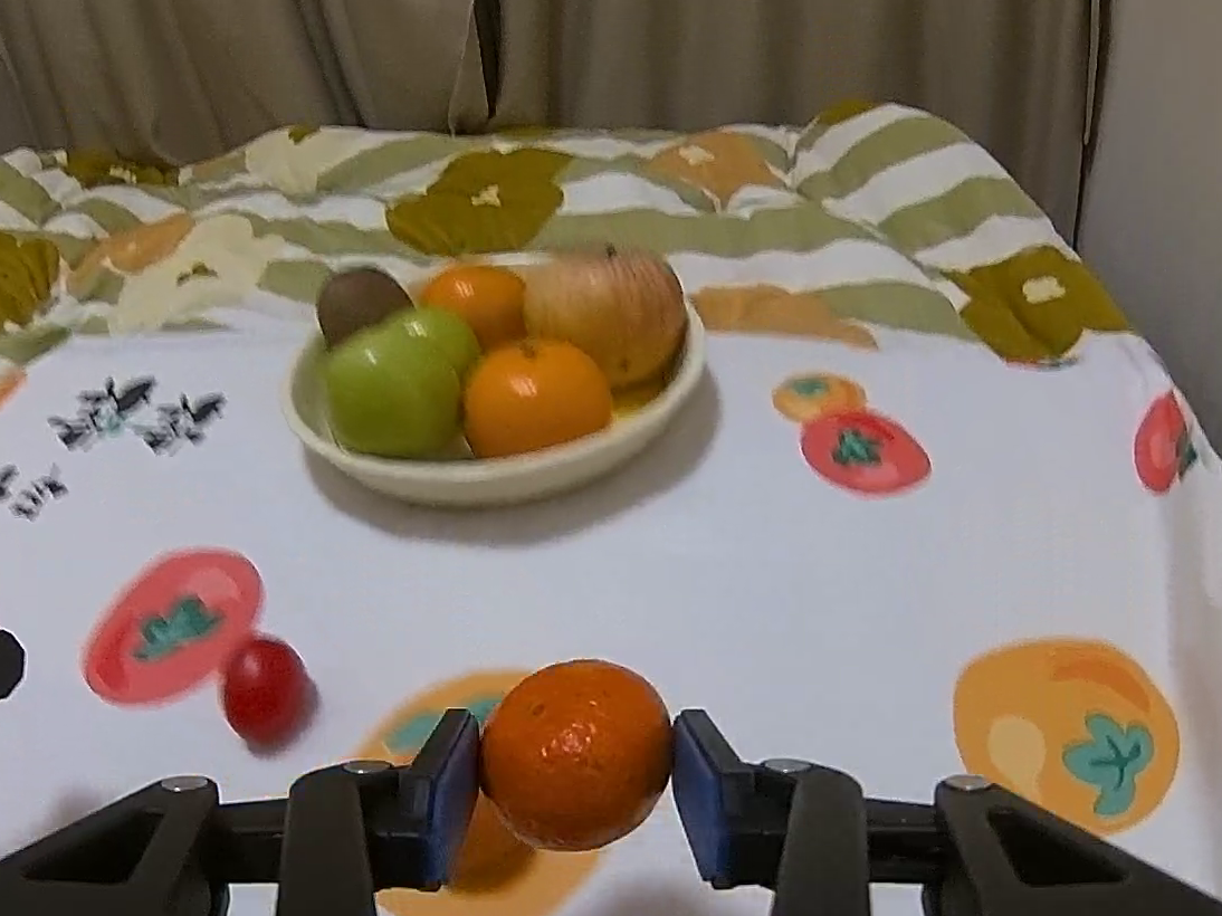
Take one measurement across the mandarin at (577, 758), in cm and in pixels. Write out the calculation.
Real size ≈ 3.3 cm
Edges: (577, 660), (577, 852)
Apparent size = 852 − 660 = 192 px
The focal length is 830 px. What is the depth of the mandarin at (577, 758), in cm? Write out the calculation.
Distance = focal length × real size ÷ apparent size = 830 × 3.3 ÷ 192 = 14.3 cm
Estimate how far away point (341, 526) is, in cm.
34.7
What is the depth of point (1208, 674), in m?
0.22
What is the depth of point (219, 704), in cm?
28.0
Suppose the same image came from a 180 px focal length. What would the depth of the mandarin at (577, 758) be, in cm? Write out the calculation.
Distance = focal length × real size ÷ apparent size = 180 × 3.3 ÷ 192 = 3.1 cm
